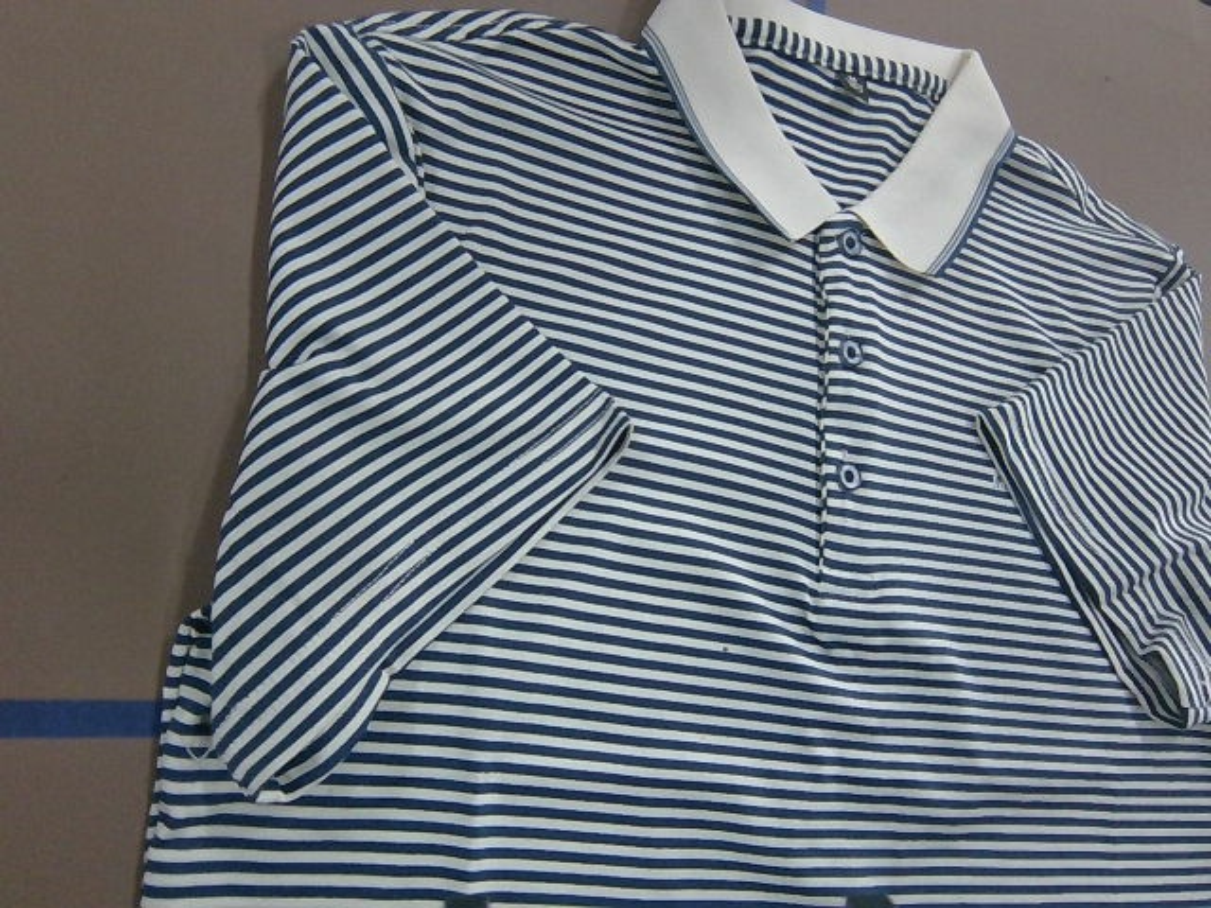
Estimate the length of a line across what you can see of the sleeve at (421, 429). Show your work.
Real span ≈ 12.0 cm
Edges: (251, 405), (620, 459)
Apparent span = sqrt((620 - 251)^2 + (459 - 405)^2) = 373 px
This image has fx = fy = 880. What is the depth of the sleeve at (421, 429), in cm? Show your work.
Distance from the camera = focal length * real span / apparent span = 880 * 12.0 / 373 = 28.3 cm
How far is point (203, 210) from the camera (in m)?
0.281
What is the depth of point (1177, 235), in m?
0.464
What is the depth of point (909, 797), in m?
0.327
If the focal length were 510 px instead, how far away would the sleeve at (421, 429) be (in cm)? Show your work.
Distance from the camera = focal length * real span / apparent span = 510 * 12.0 / 373 = 16.4 cm
